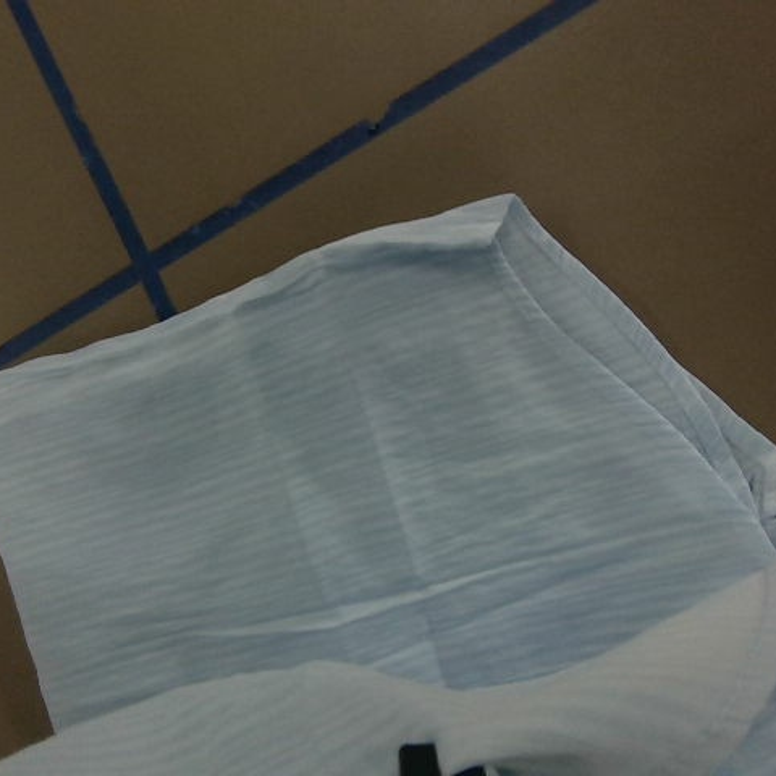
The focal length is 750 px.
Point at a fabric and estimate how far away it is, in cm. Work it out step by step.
Position in the image: (414, 459)
Edges: (18, 607), (688, 374)
Apparent size = √((688 − 18)² + (607 − 374)²) = 709 px
Actual size ≈ 32.8 cm
Depth = focal length × actual size ÷ apparent size = 750 × 32.8 ÷ 709 = 34.7 cm
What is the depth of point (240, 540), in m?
0.339
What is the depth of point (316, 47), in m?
0.333
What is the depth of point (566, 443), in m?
0.307
